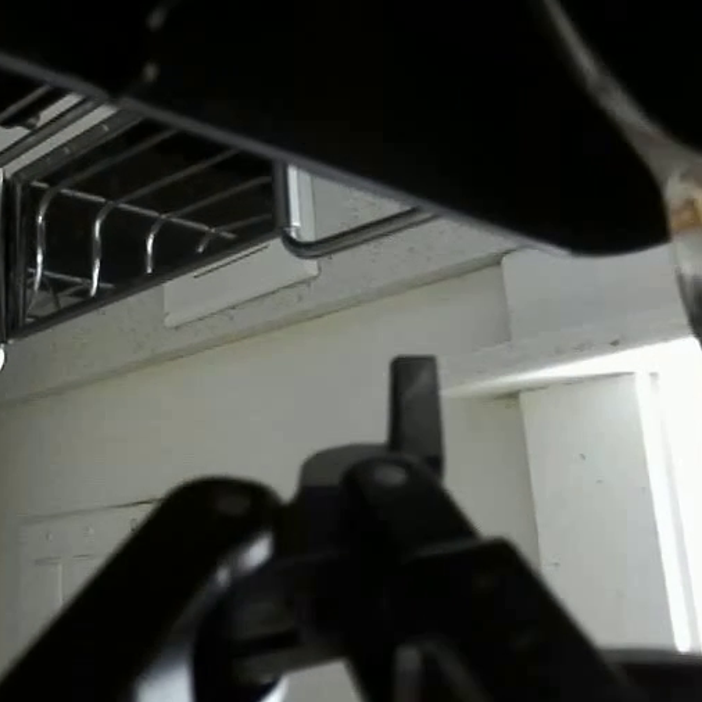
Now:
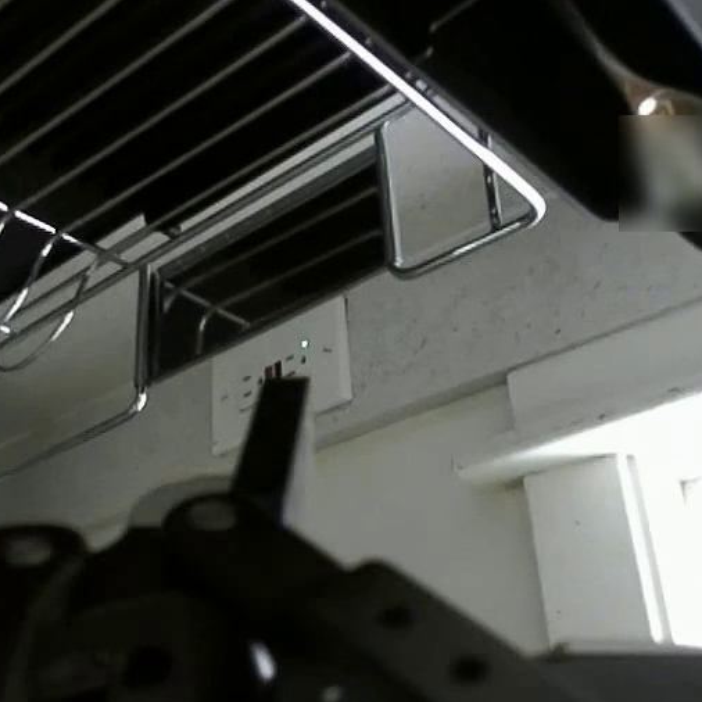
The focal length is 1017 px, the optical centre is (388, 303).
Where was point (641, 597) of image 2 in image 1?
[658, 556]
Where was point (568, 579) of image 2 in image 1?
[569, 522]
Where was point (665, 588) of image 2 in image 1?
[687, 541]
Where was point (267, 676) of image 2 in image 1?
on the gripper
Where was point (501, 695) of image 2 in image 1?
on the gripper
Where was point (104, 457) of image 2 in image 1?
hidden
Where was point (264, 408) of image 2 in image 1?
on the gripper
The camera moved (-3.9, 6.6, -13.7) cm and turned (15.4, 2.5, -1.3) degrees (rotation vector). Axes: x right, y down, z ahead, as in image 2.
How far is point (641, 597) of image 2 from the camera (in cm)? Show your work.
Same point in image 1: (658, 556)
Lens distortion: small
With the camera's turn undone = (658, 556) rotated by (-15.4, -2.5, 1.3) degrees = (629, 877)
Parallax in y = 877 - 597 = 280 px
Pixels from centre = 877 - 303 = 574 px
Depth = (focal length * move down - pixels from centre * move ahead) / parallax = (1017 * 6.6 - 574 * (-13.7)) / 280 = (6712.2 - (-7863.8)) / 280 = 14576 / 280 = 52.1 cm
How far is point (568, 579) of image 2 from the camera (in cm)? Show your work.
Same point in image 1: (569, 522)
Lens distortion: small
With the camera's turn undone = (569, 522) rotated by (-15.4, -2.5, 1.3) degrees = (531, 835)
Parallax in y = 835 - 579 = 256 px
Pixels from centre = 835 - 303 = 532 px
Depth = (focal length * move down - pixels from centre * move ahead) / parallax = (1017 * 6.6 - 532 * (-13.7)) / 256 = (6712.2 - (-7288.4)) / 256 = 14000.6 / 256 = 54.7 cm
